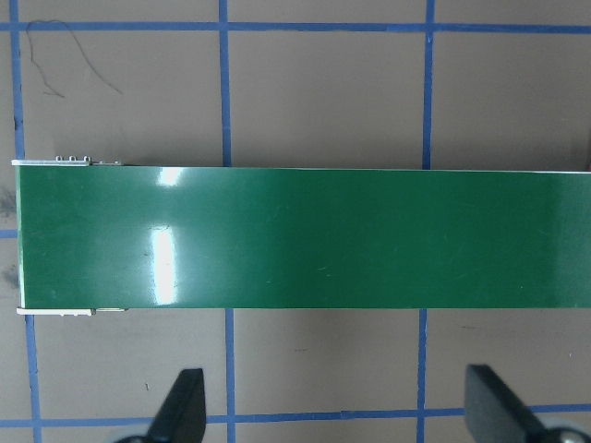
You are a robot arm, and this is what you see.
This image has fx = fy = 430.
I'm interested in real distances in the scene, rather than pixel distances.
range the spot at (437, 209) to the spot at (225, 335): 29 centimeters
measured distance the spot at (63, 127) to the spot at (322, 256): 34 centimeters
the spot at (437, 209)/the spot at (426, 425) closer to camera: The spot at (437, 209)
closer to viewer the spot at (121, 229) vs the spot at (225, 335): The spot at (121, 229)
